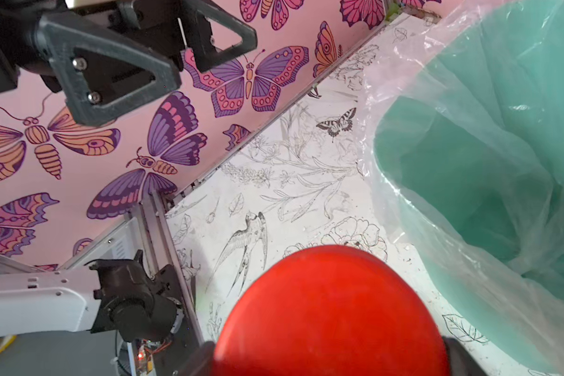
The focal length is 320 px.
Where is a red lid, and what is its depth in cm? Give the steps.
Location: (332, 373)
Opposite edges: (214, 356), (446, 356)
Size in the image = 446 - 214 = 232 px
Actual size: about 6.1 cm
Distance from the camera = focal length * actual size / size in the image = 320 * 6.1 / 232 = 8.4 cm
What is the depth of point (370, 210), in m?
0.514
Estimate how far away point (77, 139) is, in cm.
60.4
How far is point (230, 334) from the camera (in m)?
0.085
